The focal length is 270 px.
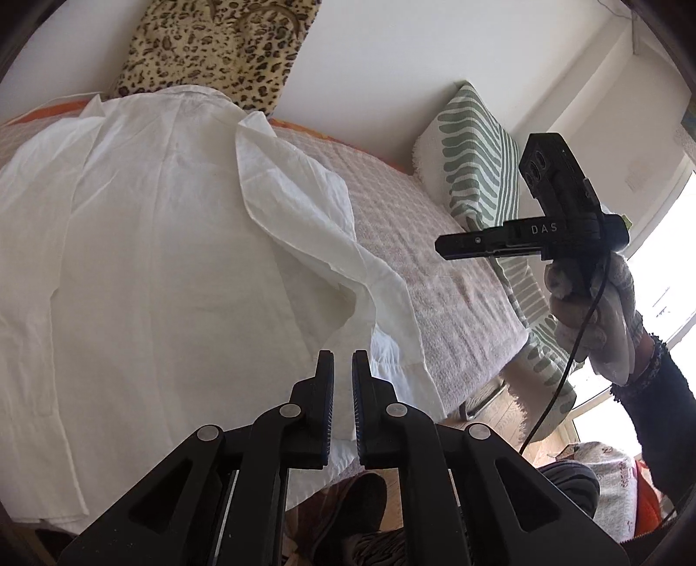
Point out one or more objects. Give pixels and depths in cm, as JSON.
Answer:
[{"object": "green striped pillow", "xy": [473, 152], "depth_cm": 69.0}]

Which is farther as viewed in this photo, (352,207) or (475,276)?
(475,276)

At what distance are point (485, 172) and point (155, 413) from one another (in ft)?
3.269

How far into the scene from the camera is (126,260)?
0.485ft

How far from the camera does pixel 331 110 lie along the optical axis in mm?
600

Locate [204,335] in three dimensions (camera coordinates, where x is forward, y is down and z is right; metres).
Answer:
(0.155, 0.031, -0.090)

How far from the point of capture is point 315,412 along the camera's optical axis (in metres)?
0.081

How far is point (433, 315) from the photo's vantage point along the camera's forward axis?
32.4 cm

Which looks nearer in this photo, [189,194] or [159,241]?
[159,241]

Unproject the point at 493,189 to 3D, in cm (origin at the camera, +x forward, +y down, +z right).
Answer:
(84.8, -37.3, 56.4)

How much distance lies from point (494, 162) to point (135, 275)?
1082 mm

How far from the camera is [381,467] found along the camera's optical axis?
0.217 ft

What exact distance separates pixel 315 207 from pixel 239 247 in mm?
110

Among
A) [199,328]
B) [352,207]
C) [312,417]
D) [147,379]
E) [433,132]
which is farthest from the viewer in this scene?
[433,132]

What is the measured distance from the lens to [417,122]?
750 mm

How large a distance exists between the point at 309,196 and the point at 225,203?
0.102 m

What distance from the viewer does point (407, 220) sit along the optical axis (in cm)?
48.2

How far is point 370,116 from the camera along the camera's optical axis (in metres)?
0.666
